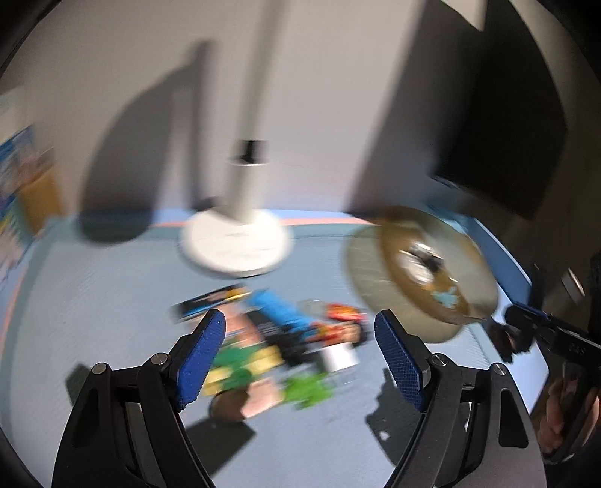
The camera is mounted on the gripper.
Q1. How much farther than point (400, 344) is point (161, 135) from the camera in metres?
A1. 0.197

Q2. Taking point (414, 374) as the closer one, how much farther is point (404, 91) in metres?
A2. 0.254

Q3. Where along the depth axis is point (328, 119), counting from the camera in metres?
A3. 0.339

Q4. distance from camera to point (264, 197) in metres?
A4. 0.414

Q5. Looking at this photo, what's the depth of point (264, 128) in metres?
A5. 0.323

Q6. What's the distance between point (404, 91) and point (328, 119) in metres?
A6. 0.169

